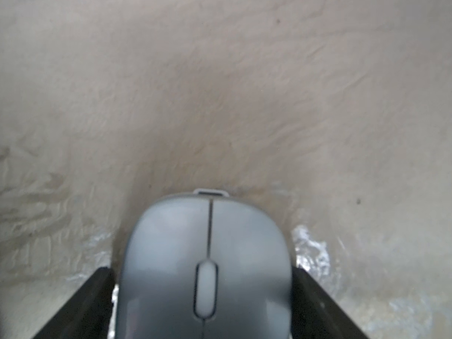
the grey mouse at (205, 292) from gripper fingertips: 2.1 cm
